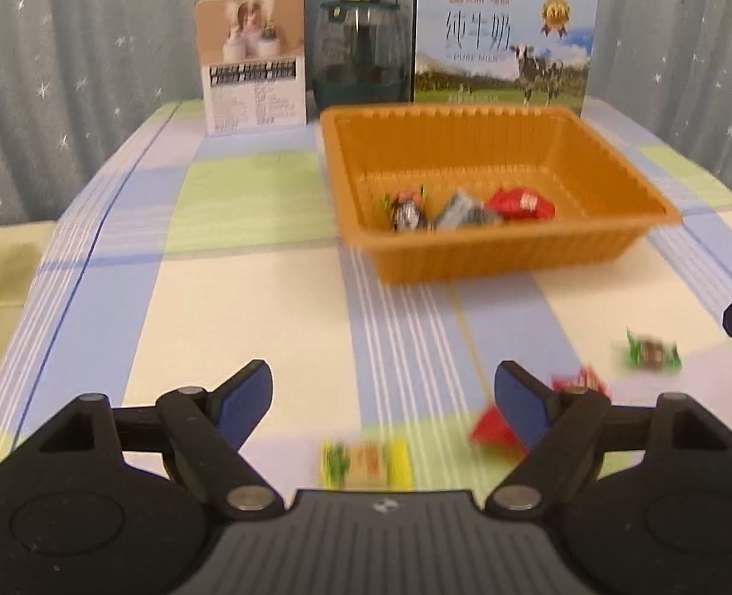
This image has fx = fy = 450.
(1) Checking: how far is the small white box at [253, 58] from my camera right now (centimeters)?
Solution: Approximately 48.8 cm.
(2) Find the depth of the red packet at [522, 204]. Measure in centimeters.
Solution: Approximately 36.1 cm.
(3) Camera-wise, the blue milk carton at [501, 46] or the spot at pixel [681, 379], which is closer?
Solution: The spot at pixel [681, 379] is closer to the camera.
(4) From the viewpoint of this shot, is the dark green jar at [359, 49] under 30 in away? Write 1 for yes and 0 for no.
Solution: 1
